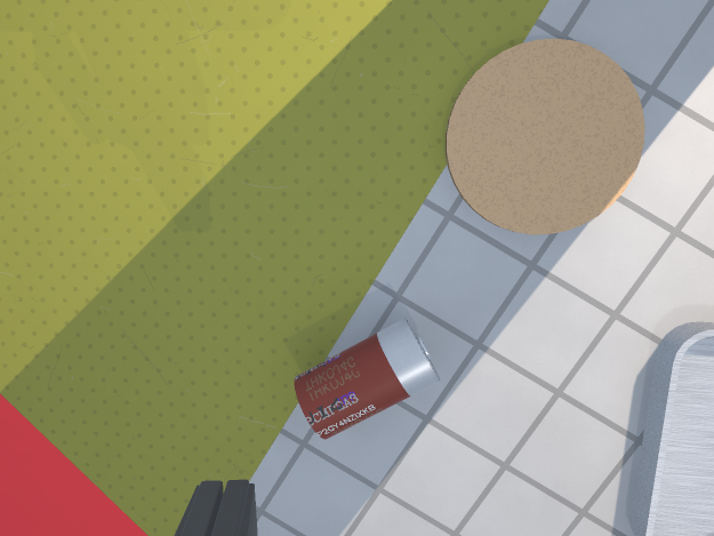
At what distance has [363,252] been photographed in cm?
24.2

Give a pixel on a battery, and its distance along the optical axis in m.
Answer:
(364, 380), 0.217 m

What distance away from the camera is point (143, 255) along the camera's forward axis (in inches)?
9.53

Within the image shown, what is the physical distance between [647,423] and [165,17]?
306 millimetres

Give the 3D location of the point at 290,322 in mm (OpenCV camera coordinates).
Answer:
(-34, 28, 247)

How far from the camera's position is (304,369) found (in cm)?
25.0

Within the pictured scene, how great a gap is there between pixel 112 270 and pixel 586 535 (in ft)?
0.922

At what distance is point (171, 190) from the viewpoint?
0.779 feet

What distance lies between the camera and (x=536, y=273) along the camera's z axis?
0.798 ft

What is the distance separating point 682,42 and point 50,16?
0.294 m

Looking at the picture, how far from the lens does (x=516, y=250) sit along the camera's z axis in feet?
0.792

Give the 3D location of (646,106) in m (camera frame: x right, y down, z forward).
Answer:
(0.130, -0.073, 0.232)

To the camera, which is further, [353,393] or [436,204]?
[436,204]

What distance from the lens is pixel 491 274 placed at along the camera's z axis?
0.243m

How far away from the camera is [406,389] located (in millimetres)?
219

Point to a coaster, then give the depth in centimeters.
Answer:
[545,136], 23.0 centimeters

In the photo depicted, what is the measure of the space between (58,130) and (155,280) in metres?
0.089
